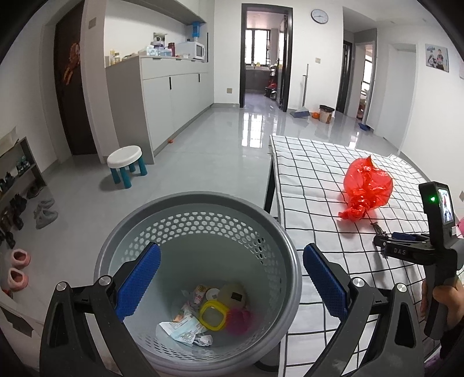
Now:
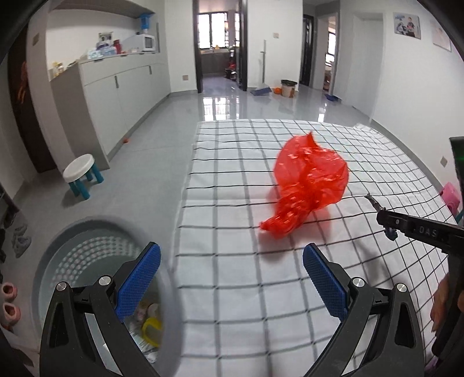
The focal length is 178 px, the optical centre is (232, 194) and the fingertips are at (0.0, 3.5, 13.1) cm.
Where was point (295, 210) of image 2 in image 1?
[363, 204]
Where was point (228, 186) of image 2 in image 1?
[310, 187]
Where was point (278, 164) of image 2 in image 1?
[349, 175]
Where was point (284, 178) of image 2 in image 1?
[353, 185]
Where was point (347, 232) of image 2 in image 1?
[388, 229]
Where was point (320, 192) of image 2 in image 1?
[375, 196]
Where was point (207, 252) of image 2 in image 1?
[308, 228]
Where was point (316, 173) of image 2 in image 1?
[373, 184]
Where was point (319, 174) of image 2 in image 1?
[375, 184]
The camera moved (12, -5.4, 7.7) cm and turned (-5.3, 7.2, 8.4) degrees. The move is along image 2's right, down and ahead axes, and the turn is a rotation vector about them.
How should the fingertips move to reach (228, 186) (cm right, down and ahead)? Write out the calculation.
In image 1: (310, 187)
Lens distortion: too large to triangulate
Depth by eye: about 28.2 cm
Right of the camera = (x - centre x) * depth / focal length = (228 - 232) * 28.2 / 178 = -0.6 cm
Down from the camera = (y - centre y) * depth / focal length = (186 - 194) * 28.2 / 178 = -1.3 cm
From the fingertips = (right, down, depth) - fingertips = (-0.6, -1.3, 28.2) - (0.0, 3.5, 13.1) = (-0.6, -4.8, 15.1) cm
Is that point where the fingertips would close? no
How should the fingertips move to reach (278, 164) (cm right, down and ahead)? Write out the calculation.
In image 1: (349, 175)
Lens distortion: too large to triangulate
Depth by eye: about 24.3 cm
Right of the camera: about 6.6 cm
Down from the camera: about -4.2 cm
From the fingertips = (right, down, depth) - fingertips = (6.6, -4.2, 24.3) - (0.0, 3.5, 13.1) = (6.6, -7.7, 11.2) cm
Is that point where the fingertips would close? no
